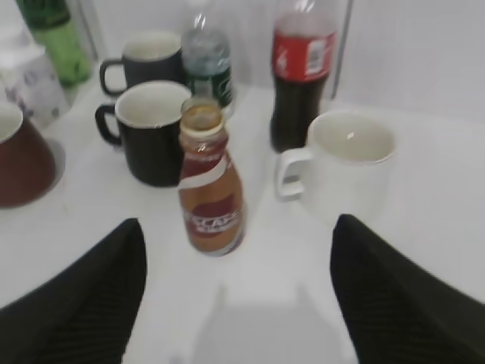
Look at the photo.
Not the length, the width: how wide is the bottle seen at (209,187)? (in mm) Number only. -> 40
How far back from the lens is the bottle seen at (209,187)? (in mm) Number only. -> 250
